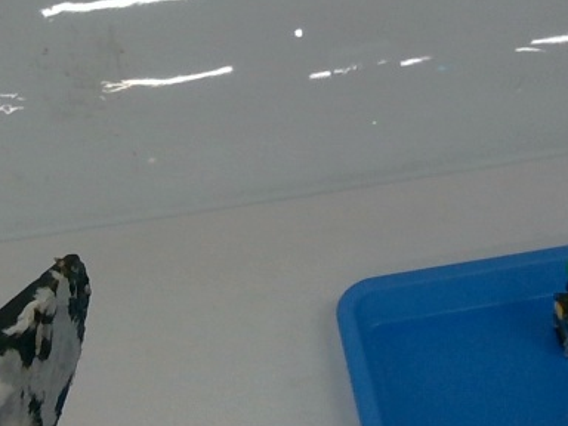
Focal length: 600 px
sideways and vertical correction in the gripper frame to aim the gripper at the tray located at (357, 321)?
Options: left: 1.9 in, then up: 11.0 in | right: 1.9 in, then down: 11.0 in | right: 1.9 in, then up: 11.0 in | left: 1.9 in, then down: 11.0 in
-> right: 1.9 in, then down: 11.0 in
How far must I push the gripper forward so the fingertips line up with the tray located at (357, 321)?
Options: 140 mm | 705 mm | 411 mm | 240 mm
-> 240 mm
